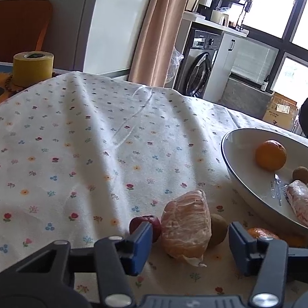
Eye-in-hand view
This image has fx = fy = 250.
The peeled pomelo wedge seen at (186, 233) width? 37 mm
Estimate how far from the lens the peeled pomelo wedge seen at (186, 233) is. 170 mm
